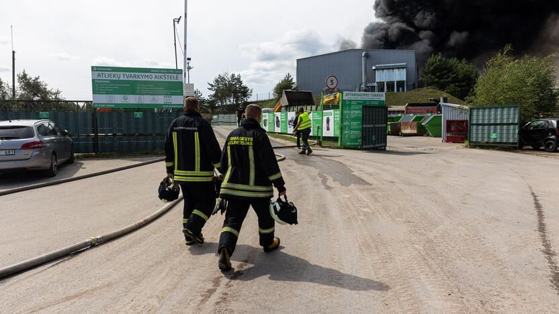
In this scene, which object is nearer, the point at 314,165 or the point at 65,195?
the point at 65,195

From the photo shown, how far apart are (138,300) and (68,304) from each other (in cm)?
57

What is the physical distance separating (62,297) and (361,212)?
4421mm

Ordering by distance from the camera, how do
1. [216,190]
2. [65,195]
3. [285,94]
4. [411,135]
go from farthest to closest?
[285,94] > [411,135] > [65,195] > [216,190]

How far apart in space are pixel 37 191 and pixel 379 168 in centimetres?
886

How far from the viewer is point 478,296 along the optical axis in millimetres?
3352

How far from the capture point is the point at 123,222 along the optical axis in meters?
5.96

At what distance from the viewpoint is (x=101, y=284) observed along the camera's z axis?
3711mm

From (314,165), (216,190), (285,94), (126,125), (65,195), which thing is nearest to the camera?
(216,190)

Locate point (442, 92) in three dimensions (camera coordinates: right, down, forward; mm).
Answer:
(28239, -11121, 66938)

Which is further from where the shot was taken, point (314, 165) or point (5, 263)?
point (314, 165)

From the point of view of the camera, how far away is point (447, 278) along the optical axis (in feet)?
12.3

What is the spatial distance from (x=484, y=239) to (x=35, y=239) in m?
5.88

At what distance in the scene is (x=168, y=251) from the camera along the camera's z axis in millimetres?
4641

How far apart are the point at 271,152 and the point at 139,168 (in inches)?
368

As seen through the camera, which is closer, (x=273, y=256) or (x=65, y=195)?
(x=273, y=256)

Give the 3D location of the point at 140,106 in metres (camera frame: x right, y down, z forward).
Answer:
(-5.89, -2.14, 16.31)

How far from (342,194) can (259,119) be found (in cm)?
397

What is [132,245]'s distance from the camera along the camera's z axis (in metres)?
4.89

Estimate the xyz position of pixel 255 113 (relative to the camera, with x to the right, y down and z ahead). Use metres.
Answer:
(-0.26, -0.49, 4.29)

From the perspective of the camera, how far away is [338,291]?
3.49m

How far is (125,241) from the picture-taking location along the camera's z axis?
5.05m

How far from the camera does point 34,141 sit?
383 inches
